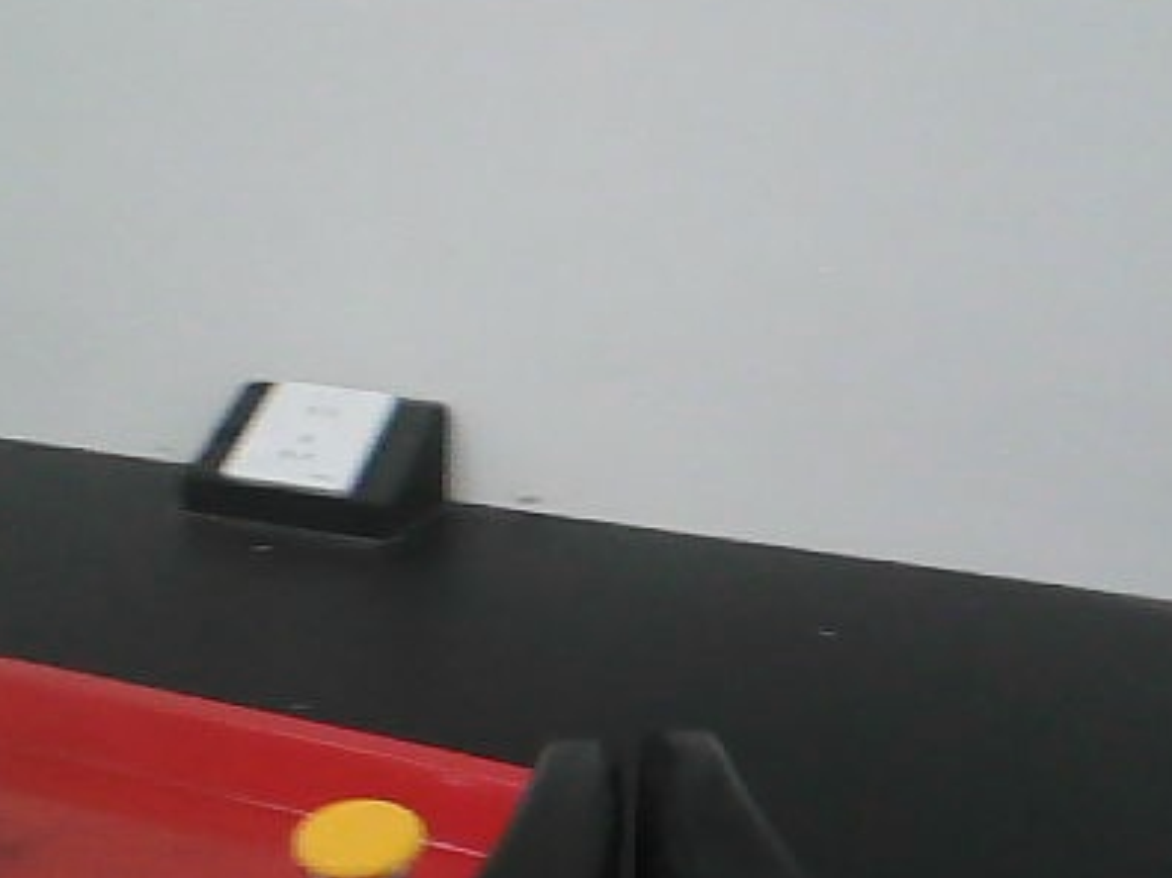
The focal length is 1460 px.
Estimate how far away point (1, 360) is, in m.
1.070
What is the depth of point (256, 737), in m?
0.604
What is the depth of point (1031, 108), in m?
0.821
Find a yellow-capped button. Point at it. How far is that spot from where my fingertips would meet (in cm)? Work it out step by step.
Where the fingertips would meet: pixel (624, 843), depth ≈ 12.0 cm
Yellow-capped button: pixel (348, 843), depth ≈ 44.2 cm
Forward = object depth - fingertip depth = 44.2 - 12.0 = 32.2 cm
Right of the fingertips ≈ -8.3 cm
Down from the fingertips ≈ 8.0 cm
Straight-line distance = √(forward² + right² + down²) = √(32.2² + (-8.3)² + 8.0²) = 34.2 cm
